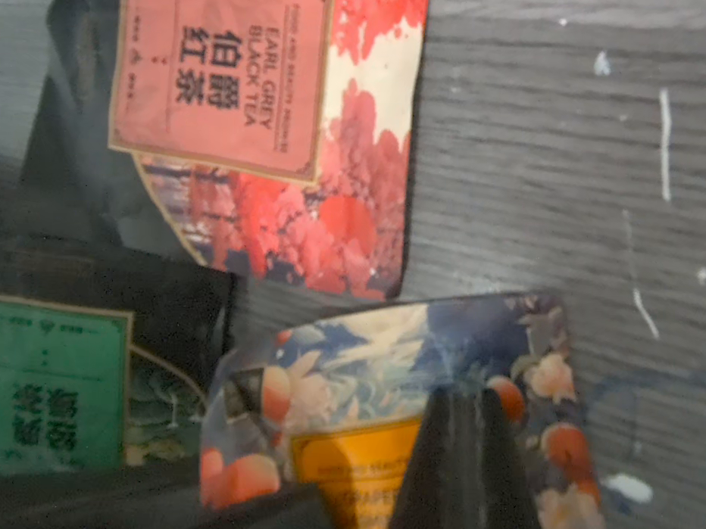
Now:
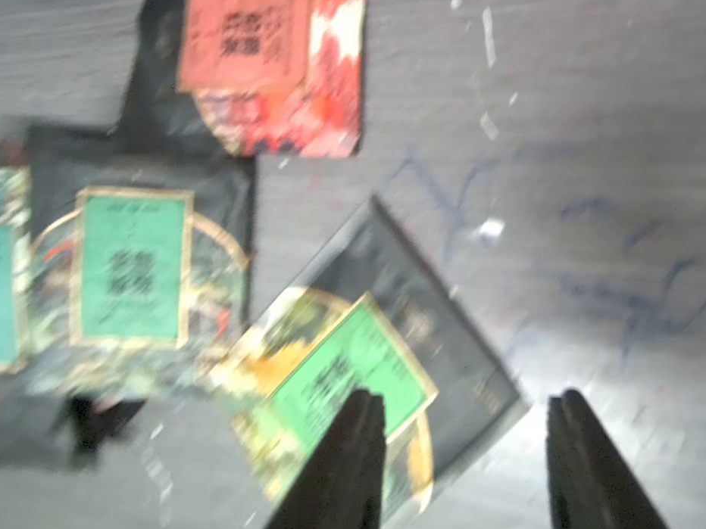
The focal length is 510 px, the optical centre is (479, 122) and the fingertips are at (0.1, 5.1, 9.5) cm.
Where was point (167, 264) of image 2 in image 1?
[98, 410]
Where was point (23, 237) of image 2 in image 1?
out of view
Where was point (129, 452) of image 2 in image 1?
out of view
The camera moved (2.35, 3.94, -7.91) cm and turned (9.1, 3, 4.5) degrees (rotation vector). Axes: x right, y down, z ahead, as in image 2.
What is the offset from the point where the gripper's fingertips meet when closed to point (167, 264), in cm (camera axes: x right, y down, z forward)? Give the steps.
Same point in image 1: (98, 410)
Lens distortion: small
With the camera's turn undone = (98, 410) rotated by (-9.1, -3, -4.5) degrees = (35, 582)
Parallax in y = 582 - 264 = 318 px
Pixels from centre = 582 - 122 = 460 px
Depth = (focal length * move down - pixels from centre * move ahead) / parallax = (510 * 3.94 - 460 * (-7.91)) / 318 = (2009.4 - (-3638.6)) / 318 = 5648 / 318 = 17.8 cm
Right of the camera ≈ -10.9 cm
Down from the camera ≈ 4.6 cm
Offset = (right, down, depth) - fingertips = (-10.9, 4.6, 17.8) - (0.1, 5.1, 9.5) = (-11.0, -0.5, 8.3) cm
Between the fingers? no
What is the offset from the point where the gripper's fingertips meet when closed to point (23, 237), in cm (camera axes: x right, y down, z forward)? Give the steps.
Same point in image 1: out of view, so can't triangulate
Depth ≈ 17.9 cm
Right of the camera ≈ -16.0 cm
Down from the camera ≈ 3.8 cm
Offset = (right, down, depth) - fingertips = (-16.0, 3.8, 17.9) - (0.1, 5.1, 9.5) = (-16.1, -1.3, 8.4) cm
Between the fingers? no
